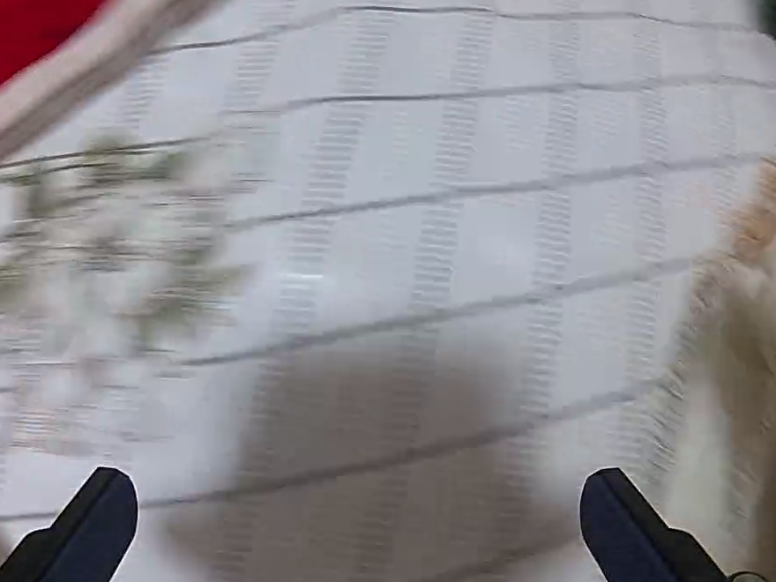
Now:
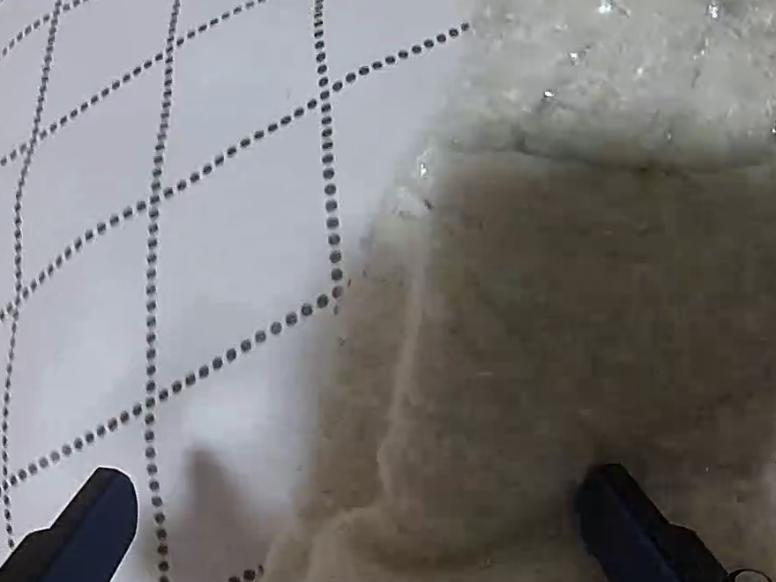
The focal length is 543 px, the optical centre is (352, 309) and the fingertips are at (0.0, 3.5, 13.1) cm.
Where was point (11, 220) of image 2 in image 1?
[288, 268]
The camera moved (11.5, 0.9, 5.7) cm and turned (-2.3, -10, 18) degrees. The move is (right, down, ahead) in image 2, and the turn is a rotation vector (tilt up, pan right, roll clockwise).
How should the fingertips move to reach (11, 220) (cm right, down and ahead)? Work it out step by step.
Match in image 1: (288, 268)
Lens distortion: too large to triangulate
Estimated depth ≈ 14.1 cm
Right of the camera ≈ -10.5 cm
Down from the camera ≈ -2.7 cm
From the fingertips = (right, down, depth) − fingertips = (-10.5, -2.7, 14.1) − (0.0, 3.5, 13.1) = (-10.5, -6.2, 1.0) cm
Would the fingertips close on that exact spot? no
